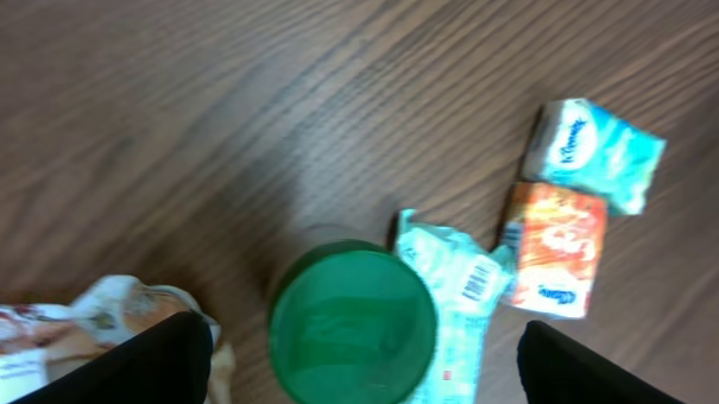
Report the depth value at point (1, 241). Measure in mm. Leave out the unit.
192
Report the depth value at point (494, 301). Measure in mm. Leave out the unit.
226
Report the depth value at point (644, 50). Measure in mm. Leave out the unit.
264
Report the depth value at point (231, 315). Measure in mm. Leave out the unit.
216
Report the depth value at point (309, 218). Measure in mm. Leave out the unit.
223
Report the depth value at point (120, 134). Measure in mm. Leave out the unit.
201
